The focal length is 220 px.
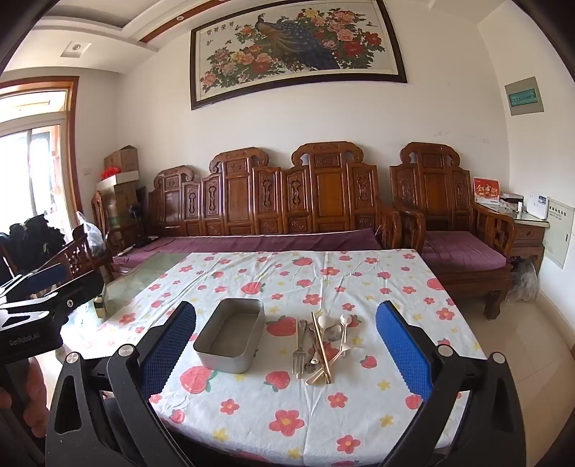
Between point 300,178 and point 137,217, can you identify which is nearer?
point 300,178

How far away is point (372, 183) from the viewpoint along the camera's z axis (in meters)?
1.443

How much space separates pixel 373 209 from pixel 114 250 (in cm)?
214.9

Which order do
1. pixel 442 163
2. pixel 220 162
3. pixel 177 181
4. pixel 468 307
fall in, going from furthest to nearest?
pixel 177 181
pixel 220 162
pixel 442 163
pixel 468 307

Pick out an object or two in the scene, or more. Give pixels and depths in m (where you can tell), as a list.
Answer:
- glass door (28, 172)
- metal tray (230, 336): 0.505 m

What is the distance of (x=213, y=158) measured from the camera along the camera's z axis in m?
1.721

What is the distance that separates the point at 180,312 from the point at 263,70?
1900 mm

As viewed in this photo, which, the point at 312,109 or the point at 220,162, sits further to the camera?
the point at 220,162

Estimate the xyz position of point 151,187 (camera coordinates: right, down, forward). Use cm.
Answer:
(-140.7, -57.3, 196.3)

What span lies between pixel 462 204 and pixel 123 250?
9.276 ft

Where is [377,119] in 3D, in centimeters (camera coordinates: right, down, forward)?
(67.3, -90.4, 134.6)

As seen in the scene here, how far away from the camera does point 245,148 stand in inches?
63.47

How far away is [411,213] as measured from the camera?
985 millimetres

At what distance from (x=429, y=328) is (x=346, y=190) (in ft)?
3.970

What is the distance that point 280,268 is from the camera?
2.784 feet

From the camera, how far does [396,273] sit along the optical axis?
2.312 ft

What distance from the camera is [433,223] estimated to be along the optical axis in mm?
1348

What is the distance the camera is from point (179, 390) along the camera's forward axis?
34.0 centimetres
